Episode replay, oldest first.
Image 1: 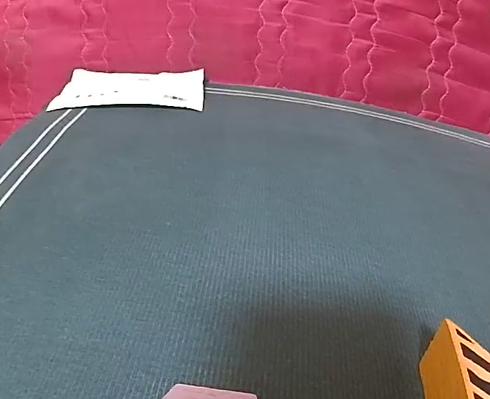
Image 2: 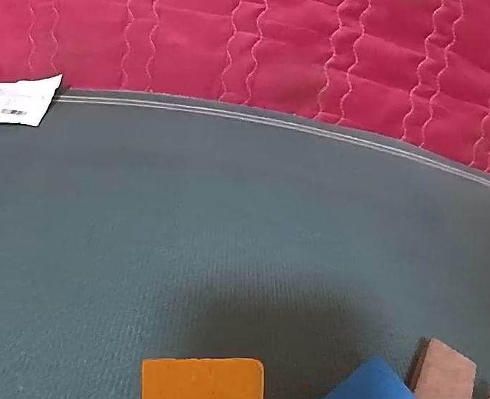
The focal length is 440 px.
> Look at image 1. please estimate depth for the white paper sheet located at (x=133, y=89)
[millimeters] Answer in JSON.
{"answer_mm": 430}
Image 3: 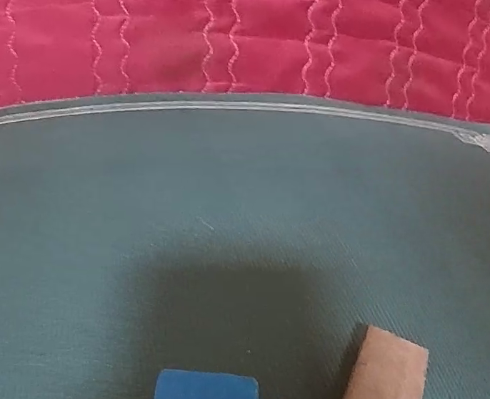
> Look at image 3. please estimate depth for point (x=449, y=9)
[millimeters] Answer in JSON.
{"answer_mm": 431}
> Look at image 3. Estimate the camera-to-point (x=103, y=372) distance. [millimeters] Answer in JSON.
{"answer_mm": 143}
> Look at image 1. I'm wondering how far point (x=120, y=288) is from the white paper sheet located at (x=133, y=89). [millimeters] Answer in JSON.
{"answer_mm": 290}
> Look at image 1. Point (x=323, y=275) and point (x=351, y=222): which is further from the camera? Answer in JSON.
{"answer": "point (x=351, y=222)"}
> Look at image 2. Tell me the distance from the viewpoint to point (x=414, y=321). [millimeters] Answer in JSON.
{"answer_mm": 214}
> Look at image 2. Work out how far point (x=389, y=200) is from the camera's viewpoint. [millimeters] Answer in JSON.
{"answer_mm": 334}
